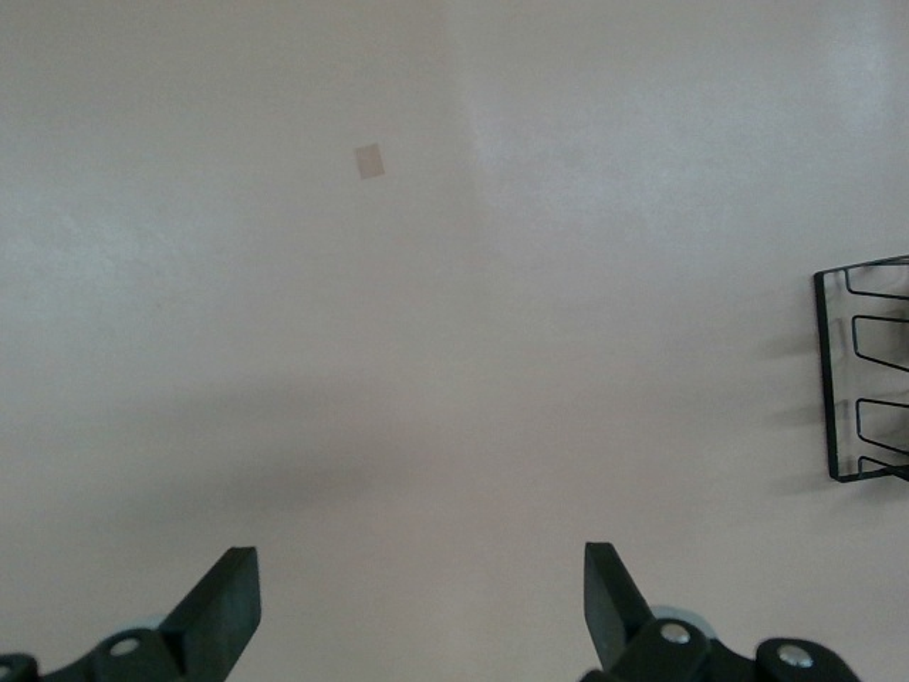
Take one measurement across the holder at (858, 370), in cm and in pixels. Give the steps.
Real span ≈ 23.0 cm
Opposite edges: (860, 263), (860, 479)
Apparent span = 479 - 263 = 216 px
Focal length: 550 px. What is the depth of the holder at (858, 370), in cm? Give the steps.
Depth = focal length * real span / apparent span = 550 * 23.0 / 216 = 58.6 cm
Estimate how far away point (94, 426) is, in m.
0.560
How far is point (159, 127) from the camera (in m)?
0.521
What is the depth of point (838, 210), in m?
0.547
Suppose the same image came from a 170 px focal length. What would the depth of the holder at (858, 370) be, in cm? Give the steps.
Depth = focal length * real span / apparent span = 170 * 23.0 / 216 = 18.1 cm
